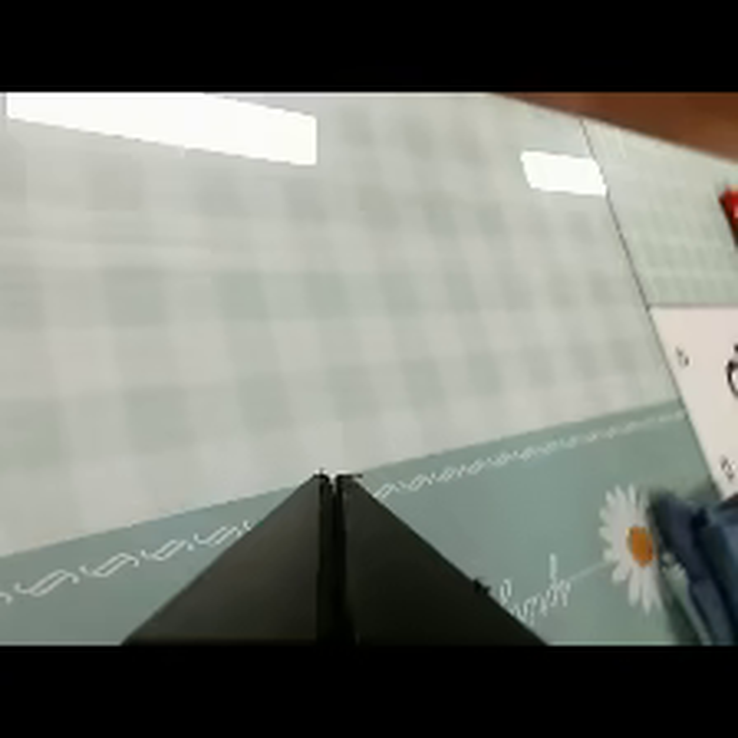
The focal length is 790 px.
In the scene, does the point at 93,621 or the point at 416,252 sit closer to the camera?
the point at 93,621

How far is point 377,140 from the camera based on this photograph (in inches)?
26.88

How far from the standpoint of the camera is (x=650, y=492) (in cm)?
77.0

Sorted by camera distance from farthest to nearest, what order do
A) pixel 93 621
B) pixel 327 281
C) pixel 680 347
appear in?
pixel 680 347
pixel 327 281
pixel 93 621

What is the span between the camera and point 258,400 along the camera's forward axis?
51.9 cm

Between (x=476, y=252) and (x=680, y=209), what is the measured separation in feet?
1.47

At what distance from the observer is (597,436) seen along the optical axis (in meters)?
0.75

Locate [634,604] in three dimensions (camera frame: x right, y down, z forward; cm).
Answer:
(25.5, 19.6, 69.5)

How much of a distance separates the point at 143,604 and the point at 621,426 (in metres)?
0.52

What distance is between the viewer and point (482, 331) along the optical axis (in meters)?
0.69

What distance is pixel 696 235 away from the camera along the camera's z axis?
3.363 feet

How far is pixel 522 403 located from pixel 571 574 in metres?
0.15

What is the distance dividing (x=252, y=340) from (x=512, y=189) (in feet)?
1.26

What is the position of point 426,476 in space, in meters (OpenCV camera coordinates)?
(0.062, 0.071, 0.593)

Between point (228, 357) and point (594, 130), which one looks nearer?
point (228, 357)

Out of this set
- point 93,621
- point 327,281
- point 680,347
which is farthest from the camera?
point 680,347

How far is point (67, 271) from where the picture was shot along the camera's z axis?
1.514 ft

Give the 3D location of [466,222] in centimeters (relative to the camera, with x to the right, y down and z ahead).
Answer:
(11.2, -14.6, 72.5)

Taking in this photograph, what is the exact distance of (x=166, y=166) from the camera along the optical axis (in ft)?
1.74

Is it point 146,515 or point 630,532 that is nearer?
point 146,515

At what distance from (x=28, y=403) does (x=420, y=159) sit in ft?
1.41

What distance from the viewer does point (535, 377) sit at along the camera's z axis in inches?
28.16

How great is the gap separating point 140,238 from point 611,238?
57.8cm
